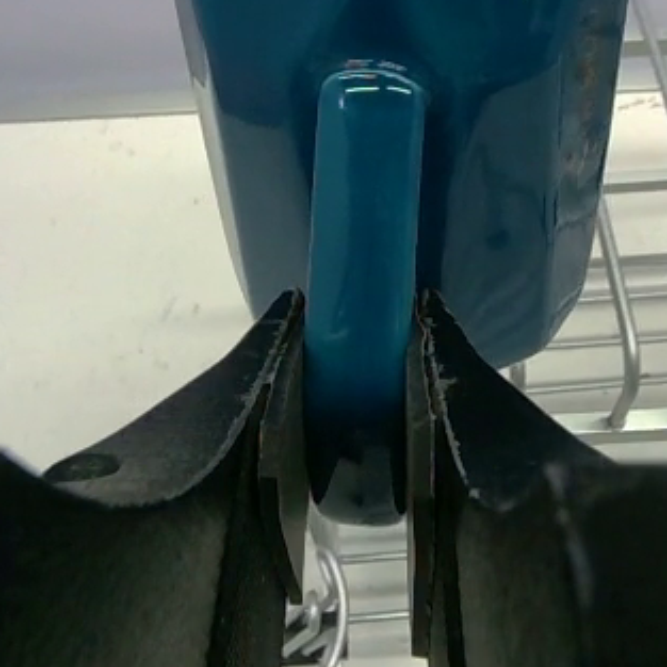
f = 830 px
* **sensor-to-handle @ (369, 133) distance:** 113 mm
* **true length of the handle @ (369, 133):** 65 mm
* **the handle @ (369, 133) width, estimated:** 14 mm
